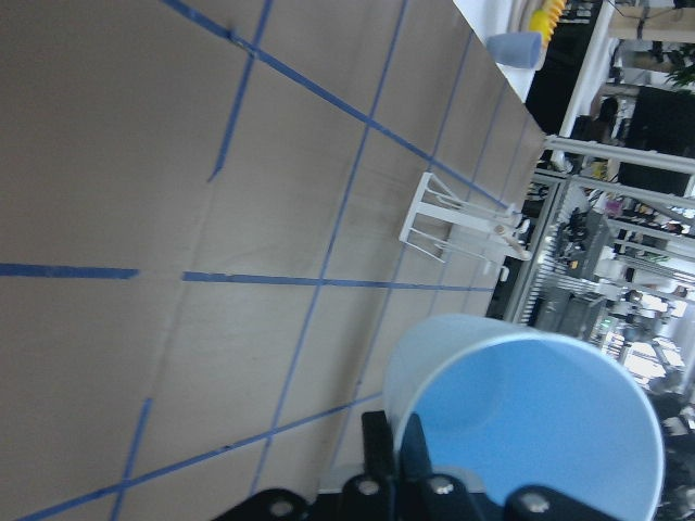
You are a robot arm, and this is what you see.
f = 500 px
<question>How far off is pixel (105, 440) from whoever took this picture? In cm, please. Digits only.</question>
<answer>50.2</answer>
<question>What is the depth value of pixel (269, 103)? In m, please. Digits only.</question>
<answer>0.547</answer>
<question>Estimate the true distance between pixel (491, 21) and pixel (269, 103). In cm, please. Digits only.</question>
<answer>72.1</answer>
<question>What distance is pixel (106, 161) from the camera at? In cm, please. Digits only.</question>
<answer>41.6</answer>
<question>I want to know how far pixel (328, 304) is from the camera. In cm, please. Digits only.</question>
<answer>77.6</answer>
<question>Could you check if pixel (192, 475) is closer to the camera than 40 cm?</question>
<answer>No.</answer>
